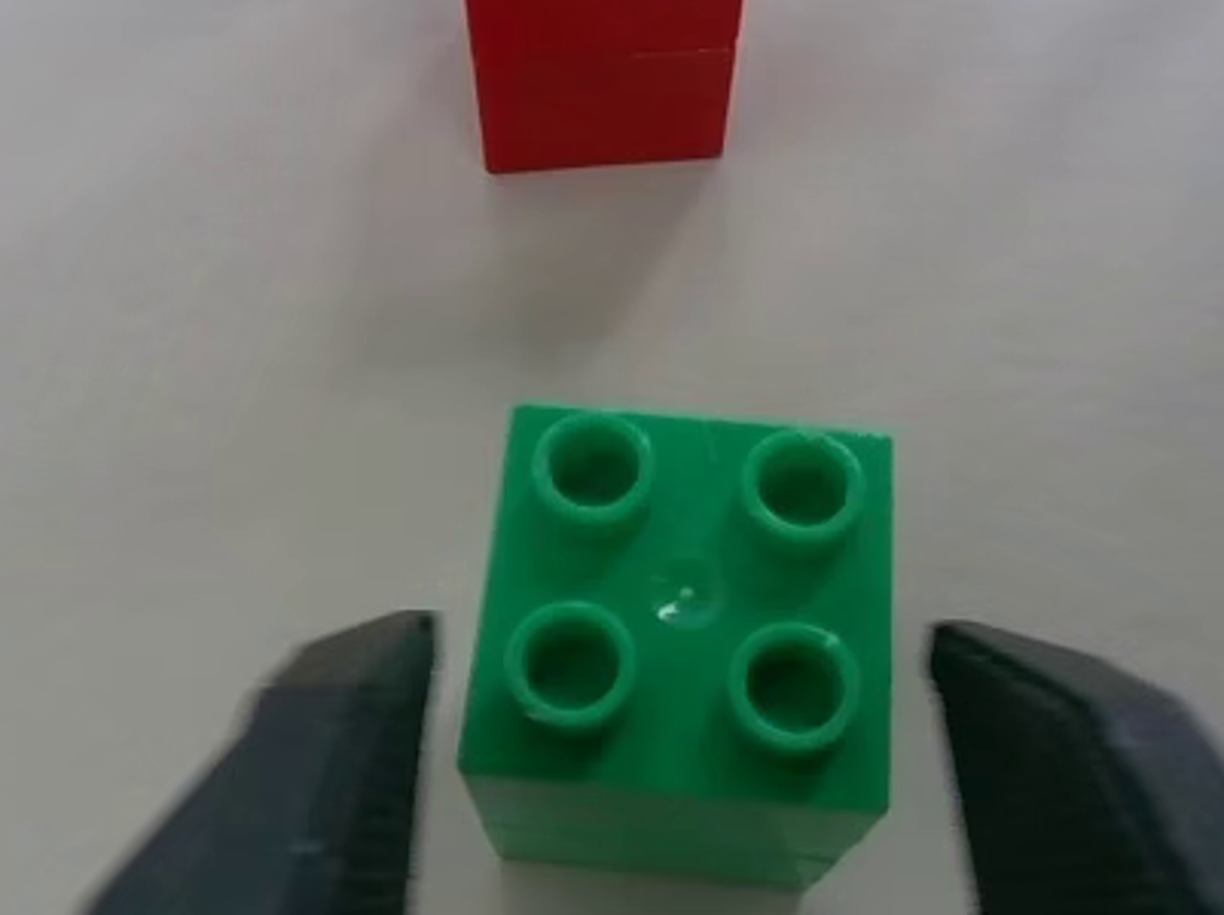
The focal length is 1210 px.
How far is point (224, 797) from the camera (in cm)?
6.9
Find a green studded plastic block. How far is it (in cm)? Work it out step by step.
Location: (679, 699)
Edges: (480, 628), (890, 666)
Apparent span = √((890 - 480)² + (666 - 628)²) = 412 px
True span ≈ 3.2 cm
Distance from the camera = focal length · true span / apparent span = 1210 · 3.2 / 412 = 9.4 cm
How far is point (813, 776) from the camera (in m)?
0.090
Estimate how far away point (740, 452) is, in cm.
9.8
